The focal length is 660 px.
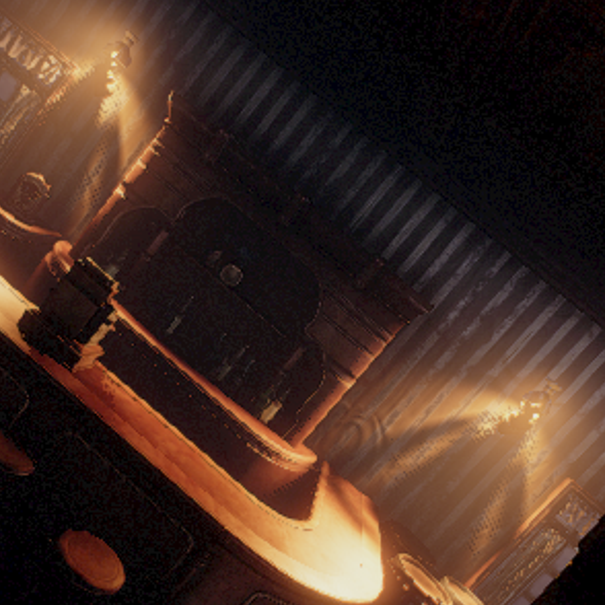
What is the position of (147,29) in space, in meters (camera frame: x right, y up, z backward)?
(-1.60, 2.77, -6.84)

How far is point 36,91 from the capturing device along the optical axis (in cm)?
696

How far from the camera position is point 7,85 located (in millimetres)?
13409

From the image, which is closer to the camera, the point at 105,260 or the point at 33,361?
the point at 33,361

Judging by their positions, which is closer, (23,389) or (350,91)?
(23,389)

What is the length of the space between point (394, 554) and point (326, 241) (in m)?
2.98

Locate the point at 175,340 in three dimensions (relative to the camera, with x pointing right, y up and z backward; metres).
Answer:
(-1.30, -0.40, -6.67)

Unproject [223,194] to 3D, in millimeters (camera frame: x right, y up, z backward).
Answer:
(-775, 1024, -6388)

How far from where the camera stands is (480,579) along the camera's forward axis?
21.4 ft

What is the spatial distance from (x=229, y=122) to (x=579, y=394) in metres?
4.39

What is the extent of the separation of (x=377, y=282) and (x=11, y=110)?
427cm

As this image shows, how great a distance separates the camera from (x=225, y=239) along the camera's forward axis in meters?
6.47

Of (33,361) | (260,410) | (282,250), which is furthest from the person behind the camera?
(282,250)

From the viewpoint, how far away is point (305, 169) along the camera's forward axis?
6.72 metres

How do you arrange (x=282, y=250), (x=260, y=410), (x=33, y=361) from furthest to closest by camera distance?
(x=282, y=250)
(x=260, y=410)
(x=33, y=361)

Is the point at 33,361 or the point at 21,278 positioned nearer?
the point at 33,361

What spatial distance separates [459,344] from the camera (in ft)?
21.7

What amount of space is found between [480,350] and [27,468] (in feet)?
14.9

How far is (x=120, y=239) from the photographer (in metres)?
6.85

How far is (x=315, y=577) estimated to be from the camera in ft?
13.6

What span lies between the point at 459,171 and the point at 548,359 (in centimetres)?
203

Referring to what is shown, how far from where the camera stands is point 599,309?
21.1 feet

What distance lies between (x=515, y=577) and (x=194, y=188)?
4.99 metres
